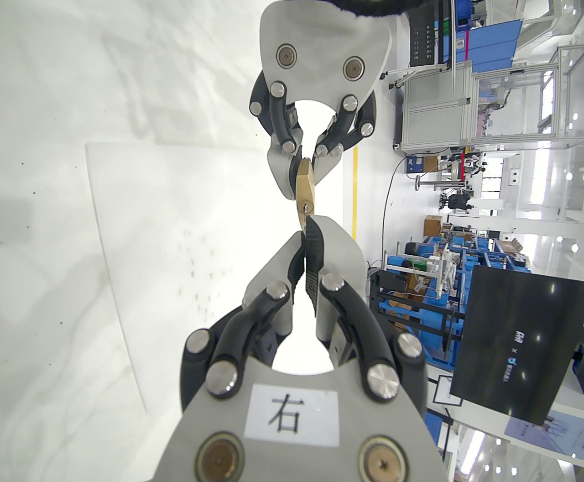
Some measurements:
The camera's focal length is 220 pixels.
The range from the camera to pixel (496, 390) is 1.919 meters.
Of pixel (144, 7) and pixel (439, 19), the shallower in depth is pixel (144, 7).
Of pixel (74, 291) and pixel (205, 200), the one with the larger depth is pixel (205, 200).
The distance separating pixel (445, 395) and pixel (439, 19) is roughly 4.146 meters.
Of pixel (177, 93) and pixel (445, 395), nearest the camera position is pixel (177, 93).
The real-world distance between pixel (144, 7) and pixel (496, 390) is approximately 3.249 meters.
